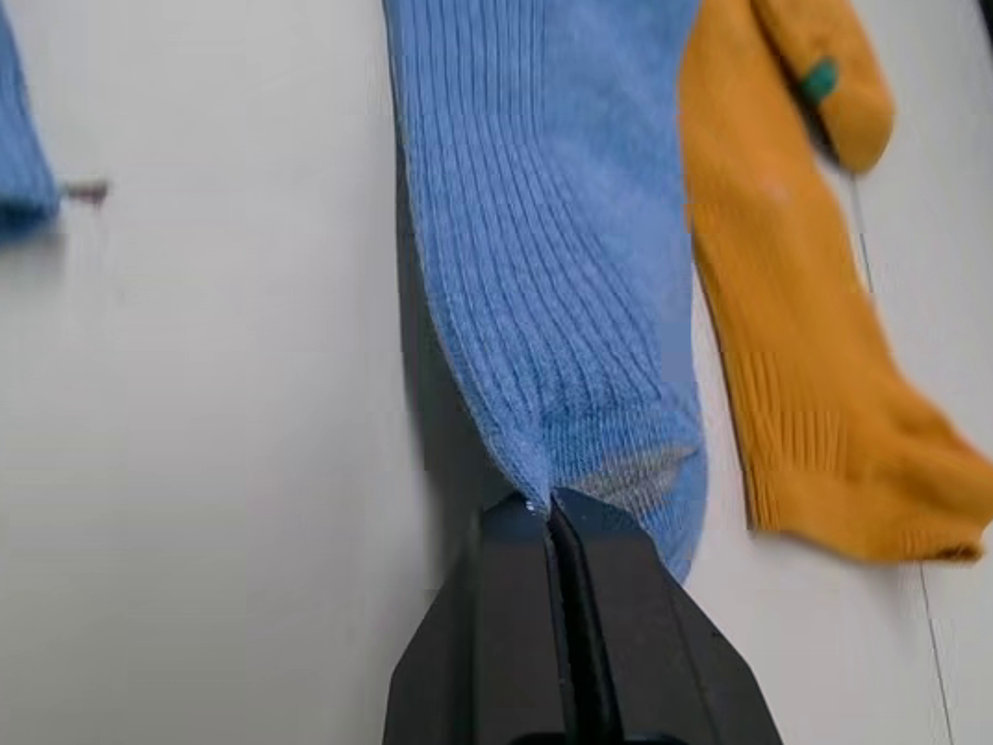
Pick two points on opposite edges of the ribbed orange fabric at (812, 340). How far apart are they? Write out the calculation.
True span ≈ 14.3 cm
Opposite edges: (686, 55), (910, 559)
Span in pixels = sqrt((910 - 686)^2 + (559 - 55)^2) = 552 px
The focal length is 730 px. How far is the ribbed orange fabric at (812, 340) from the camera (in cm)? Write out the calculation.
Depth = focal length * true span / span in pixels = 730 * 14.3 / 552 = 18.9 cm
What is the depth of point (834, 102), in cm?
22.7
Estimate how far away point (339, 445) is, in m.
0.109
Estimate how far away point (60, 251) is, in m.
0.093
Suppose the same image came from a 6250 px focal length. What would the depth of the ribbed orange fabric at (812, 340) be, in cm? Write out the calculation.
Depth = focal length * true span / span in pixels = 6250 * 14.3 / 552 = 161.9 cm
